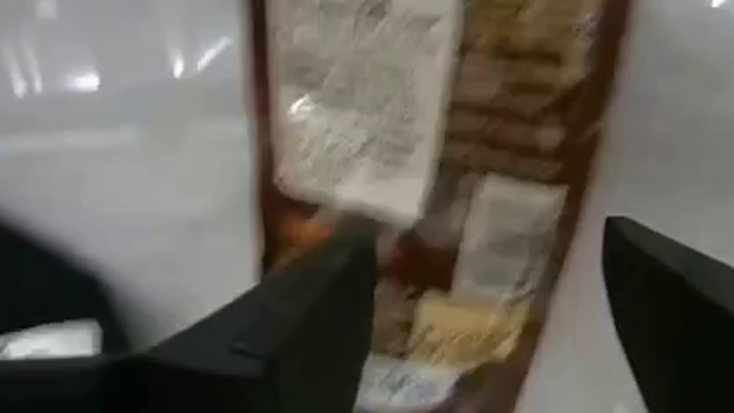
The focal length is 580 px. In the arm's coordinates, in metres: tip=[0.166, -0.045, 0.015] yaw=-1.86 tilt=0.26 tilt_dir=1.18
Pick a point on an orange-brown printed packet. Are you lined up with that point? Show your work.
Orange-brown printed packet: at (431, 126)
Where the gripper would land: (516, 185)
Offset right in the picture ≈ -0.019 m
Offset up in the picture ≈ 0.014 m
Picture right, in the arm's axes = (cos(yaw), sin(yaw)) = (cos(-1.86), sin(-1.86)) = (-0.285, -0.958)
Picture up, in the arm's axes = (-sin(yaw), cos(yaw)) = (0.958, -0.285)
Move = offset right · picture right + offset up · picture up = -0.019 · (-0.285, -0.958) + 0.014 · (0.958, -0.285) = (0.019, 0.014) m
New position = tip + move = (0.166, -0.045) + (0.019, 0.014) = (0.185, -0.031) m
Distance to move = √(0.019² + 0.014²) = 0.024 m
Lined up (within 0.02 m)? 0.024 ≥ 0.02, so no
